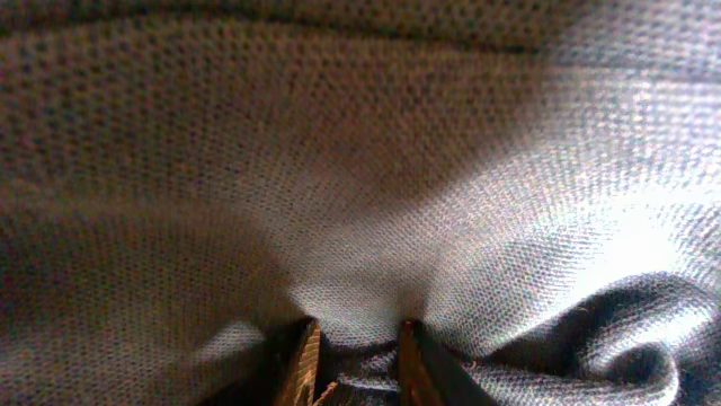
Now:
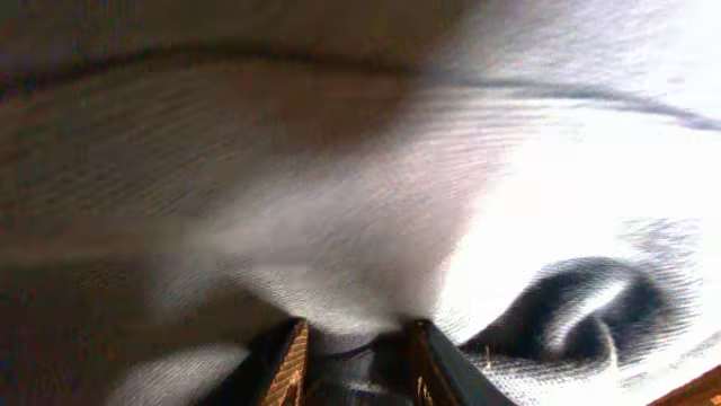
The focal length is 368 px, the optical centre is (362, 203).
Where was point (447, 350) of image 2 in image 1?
on the gripper
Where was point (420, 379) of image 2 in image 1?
on the gripper
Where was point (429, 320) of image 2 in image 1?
on the gripper
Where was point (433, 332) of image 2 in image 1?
on the gripper
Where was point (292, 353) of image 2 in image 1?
on the gripper
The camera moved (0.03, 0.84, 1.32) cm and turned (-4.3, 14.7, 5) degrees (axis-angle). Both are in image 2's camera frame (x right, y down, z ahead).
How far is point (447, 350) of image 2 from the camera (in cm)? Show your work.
Match in image 1: it moves with the camera, so can't triangulate
Estimated depth ~ 7.3 cm
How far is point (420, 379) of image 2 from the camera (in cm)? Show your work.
Match in image 1: it moves with the camera, so can't triangulate
Estimated depth ~ 8.3 cm
